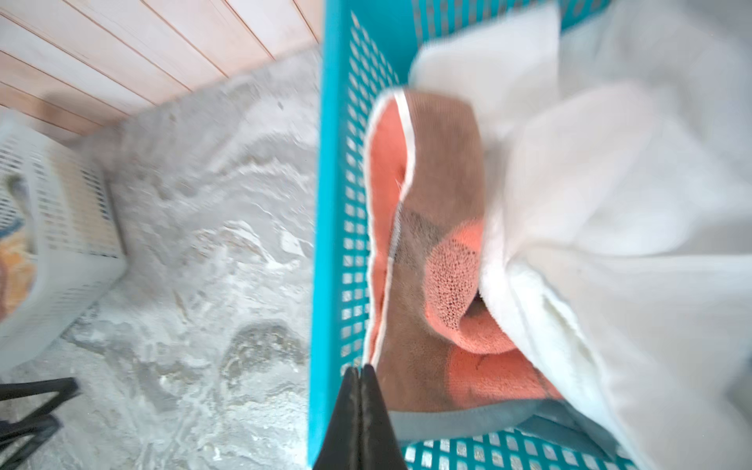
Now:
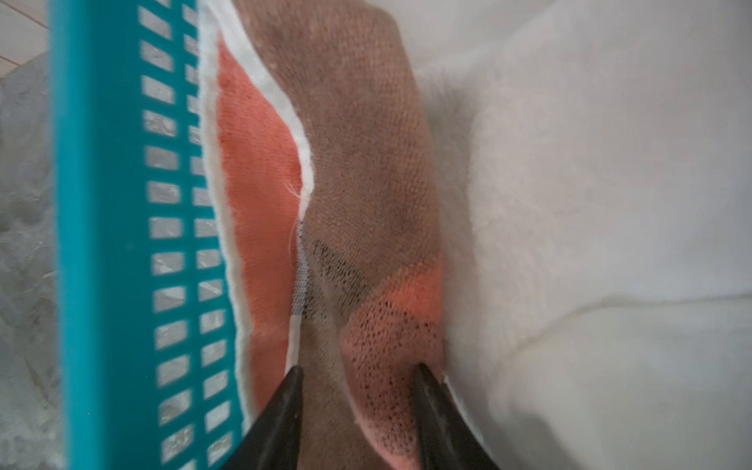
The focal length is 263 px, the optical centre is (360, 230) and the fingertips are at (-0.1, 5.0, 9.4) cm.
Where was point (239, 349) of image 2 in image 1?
[370, 263]
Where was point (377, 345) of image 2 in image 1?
[446, 263]
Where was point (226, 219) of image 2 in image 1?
[370, 195]
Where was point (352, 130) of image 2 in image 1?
[445, 151]
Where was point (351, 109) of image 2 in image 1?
[446, 140]
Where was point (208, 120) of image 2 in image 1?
[369, 144]
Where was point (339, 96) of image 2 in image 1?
[440, 137]
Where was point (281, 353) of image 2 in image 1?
[384, 277]
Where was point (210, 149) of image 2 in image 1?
[367, 158]
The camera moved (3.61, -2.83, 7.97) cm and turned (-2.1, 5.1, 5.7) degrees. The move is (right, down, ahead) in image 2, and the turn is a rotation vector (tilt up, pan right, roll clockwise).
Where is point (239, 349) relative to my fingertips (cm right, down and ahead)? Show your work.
In image 1: (370, 263)
Lens distortion: small
With the camera's turn undone = (370, 263) rotated by (2.1, -5.1, -5.7) degrees = (349, 253)
Parallax in x = 349 - 239 = 110 px
Pixels from centre = 349 - 360 = -11 px
Depth = (focal length · move right - pixels from centre · move ahead) / parallax = (263 · 3.61 - (-11) · 7.97) / 110 = (949.43 - (-87.67)) / 110 = 1037.1 / 110 = 9.4 cm
Right of the camera ≈ -4.3 cm
Down from the camera ≈ 4.0 cm
Offset = (right, down, depth) - fingertips = (-4.3, 4.0, 9.4) - (-0.1, 5.0, 9.4) = (-4.2, -1.0, 0.0) cm
If I closed now, would that point be between the fingertips? maybe
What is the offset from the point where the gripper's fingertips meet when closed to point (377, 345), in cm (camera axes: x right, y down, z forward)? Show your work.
In image 1: (446, 263)
Lens distortion: small
With the camera's turn undone = (446, 263) rotated by (2.1, -5.1, -5.7) degrees = (423, 245)
Parallax in y = 245 - 345 = -100 px
Pixels from centre = 245 - 230 = 15 px
Depth = (focal length · move down - pixels from centre · move ahead) / parallax = (263 · (-2.83) - 15 · 7.97) / (-100) = (-744.29 - 119.55) / (-100) = -863.84 / (-100) = 8.6 cm
Right of the camera ≈ 0.6 cm
Down from the camera ≈ 3.6 cm
Offset = (right, down, depth) - fingertips = (0.6, 3.6, 8.6) - (-0.1, 5.0, 9.4) = (0.7, -1.4, -0.8) cm
If I closed now, would that point be between the fingertips? maybe
